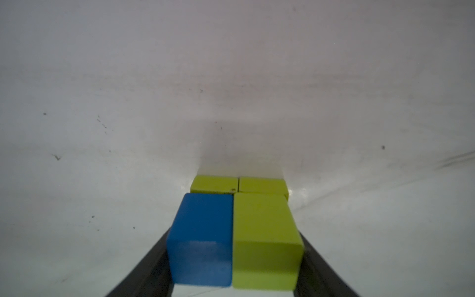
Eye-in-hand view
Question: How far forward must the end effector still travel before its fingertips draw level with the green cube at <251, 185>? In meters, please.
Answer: 0.020

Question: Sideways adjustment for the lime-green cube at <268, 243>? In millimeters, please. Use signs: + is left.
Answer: -16

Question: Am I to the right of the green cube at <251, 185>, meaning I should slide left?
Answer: no

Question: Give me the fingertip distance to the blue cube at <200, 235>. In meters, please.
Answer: 0.026

